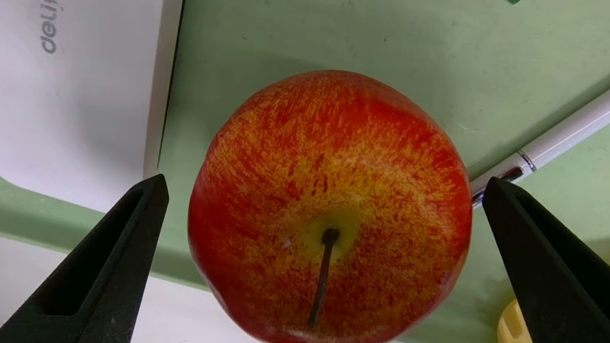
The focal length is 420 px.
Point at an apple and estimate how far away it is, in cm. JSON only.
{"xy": [331, 204], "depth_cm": 9.2}
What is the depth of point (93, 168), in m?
0.14
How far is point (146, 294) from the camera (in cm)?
20.1
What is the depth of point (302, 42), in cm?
14.2
